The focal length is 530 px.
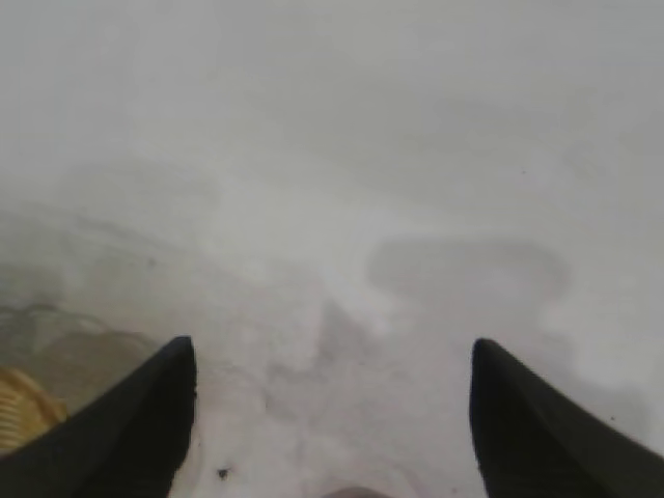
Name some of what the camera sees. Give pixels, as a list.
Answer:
- peach (353, 492)
- basket (21, 410)

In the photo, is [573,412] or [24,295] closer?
[573,412]

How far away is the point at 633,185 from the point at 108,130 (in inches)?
11.51

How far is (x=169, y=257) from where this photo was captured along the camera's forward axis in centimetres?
30.4

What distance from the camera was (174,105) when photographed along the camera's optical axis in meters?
0.32

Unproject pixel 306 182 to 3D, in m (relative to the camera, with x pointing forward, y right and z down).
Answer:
(0.292, -0.016, -0.031)

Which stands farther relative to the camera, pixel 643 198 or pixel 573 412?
pixel 643 198

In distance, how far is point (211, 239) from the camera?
30.0 cm

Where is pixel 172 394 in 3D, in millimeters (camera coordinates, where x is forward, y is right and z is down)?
(105, -32, 31)

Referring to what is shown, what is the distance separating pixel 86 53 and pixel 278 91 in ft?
0.45

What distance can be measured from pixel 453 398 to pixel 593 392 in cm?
6.1

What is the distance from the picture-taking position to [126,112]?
328 mm

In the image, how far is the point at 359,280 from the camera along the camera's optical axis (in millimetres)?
275

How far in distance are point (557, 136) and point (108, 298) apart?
0.849 ft

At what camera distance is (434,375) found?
25.8 centimetres

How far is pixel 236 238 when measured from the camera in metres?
0.30

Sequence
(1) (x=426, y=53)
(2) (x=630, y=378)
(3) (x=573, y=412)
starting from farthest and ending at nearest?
(1) (x=426, y=53) → (2) (x=630, y=378) → (3) (x=573, y=412)

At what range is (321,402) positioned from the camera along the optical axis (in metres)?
0.27
